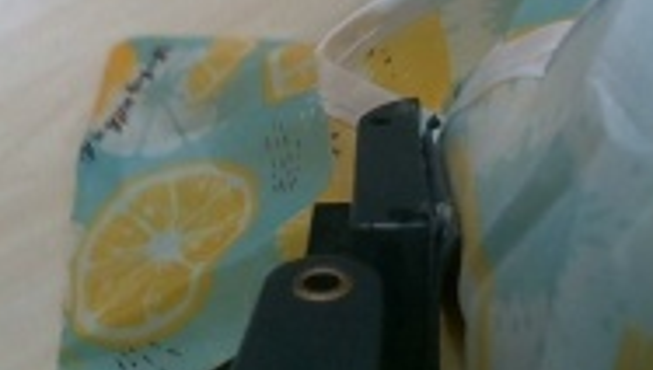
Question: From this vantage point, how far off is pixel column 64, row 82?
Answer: That's 252 mm.

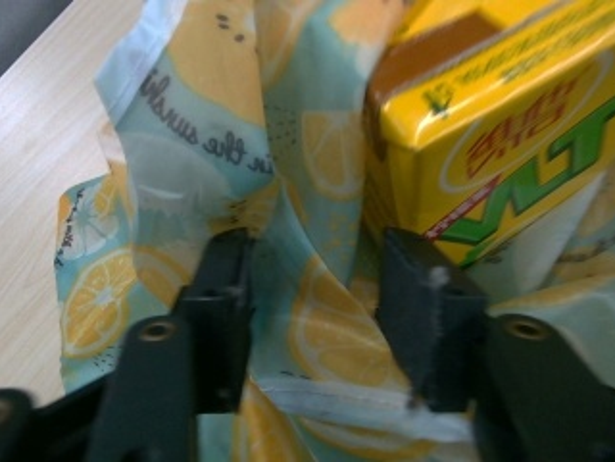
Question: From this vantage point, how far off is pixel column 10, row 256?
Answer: That's 229 mm.

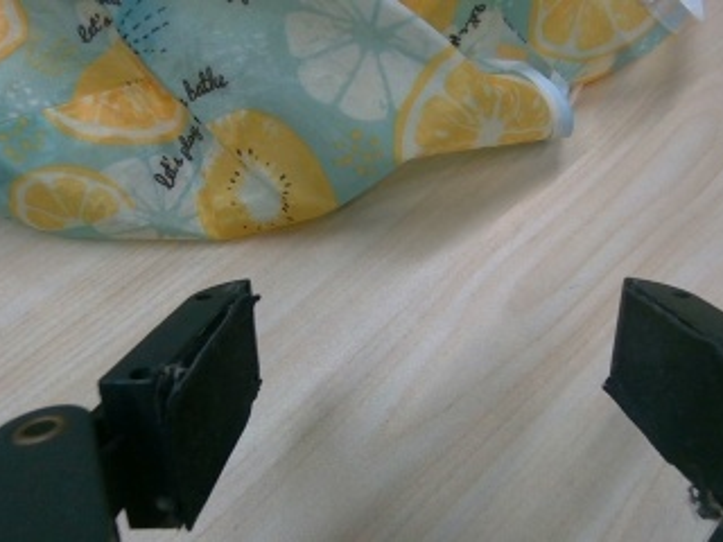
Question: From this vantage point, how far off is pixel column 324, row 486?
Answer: That's 118 mm.

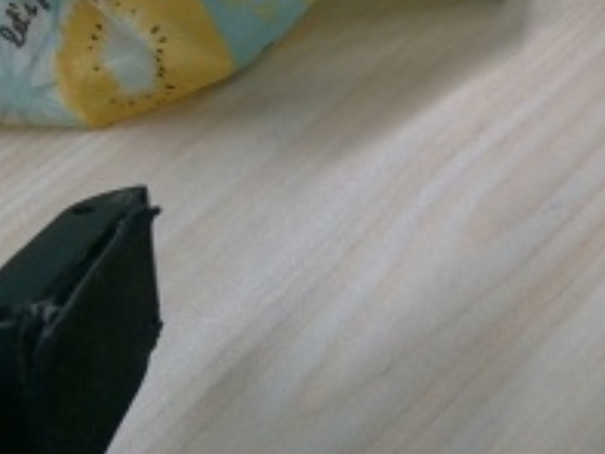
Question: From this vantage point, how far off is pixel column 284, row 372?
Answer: That's 128 mm.

